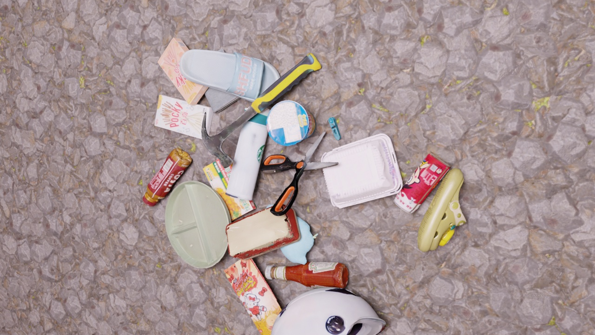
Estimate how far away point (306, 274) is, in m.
0.999
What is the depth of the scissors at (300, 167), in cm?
97.8
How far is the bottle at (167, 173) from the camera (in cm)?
113.6
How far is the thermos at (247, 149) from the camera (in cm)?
102.7
